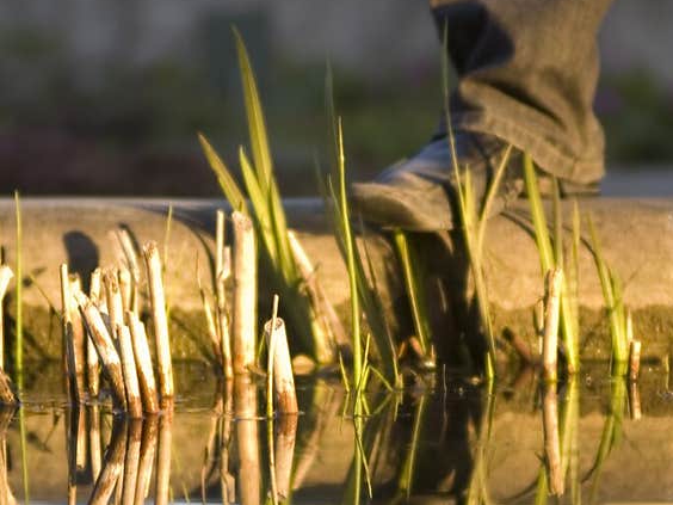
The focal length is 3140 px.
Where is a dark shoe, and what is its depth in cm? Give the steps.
Location: (437, 184)
Opposite edges: (351, 202), (596, 184)
Apparent span = sqrt((596 - 351)^2 + (202 - 184)^2) = 246 px
Real span ≈ 24.8 cm
Depth = focal length * real span / apparent span = 3140 * 24.8 / 246 = 316.6 cm
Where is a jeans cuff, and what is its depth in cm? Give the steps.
Location: (528, 135)
Opposite edges: (454, 100), (603, 173)
Apparent span = sqrt((603 - 454)^2 + (173 - 100)^2) = 166 px
Real span ≈ 17.1 cm
Depth = focal length * real span / apparent span = 3140 * 17.1 / 166 = 323.5 cm
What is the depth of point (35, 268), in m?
3.258
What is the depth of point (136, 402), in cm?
300.6
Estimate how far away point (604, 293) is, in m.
3.256
